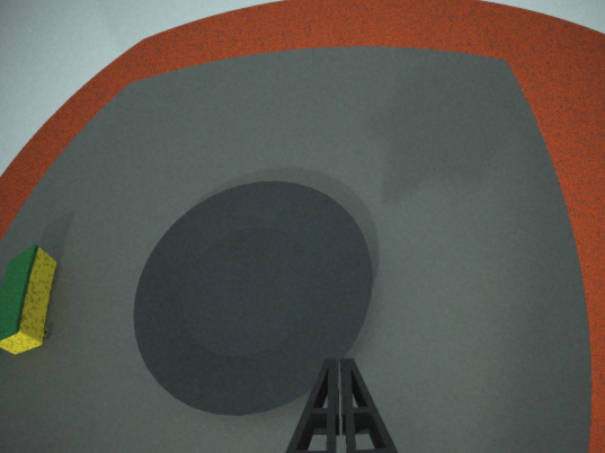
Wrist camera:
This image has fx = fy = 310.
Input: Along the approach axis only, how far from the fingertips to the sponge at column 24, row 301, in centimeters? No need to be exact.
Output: approx. 8 cm
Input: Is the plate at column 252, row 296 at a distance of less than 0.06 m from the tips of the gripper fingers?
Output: no
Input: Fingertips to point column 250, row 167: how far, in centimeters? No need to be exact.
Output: approx. 24 cm
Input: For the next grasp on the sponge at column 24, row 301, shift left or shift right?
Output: left
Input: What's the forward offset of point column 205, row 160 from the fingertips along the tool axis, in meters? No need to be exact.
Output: approx. 0.24 m
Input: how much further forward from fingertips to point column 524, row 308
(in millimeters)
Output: approx. 70 mm
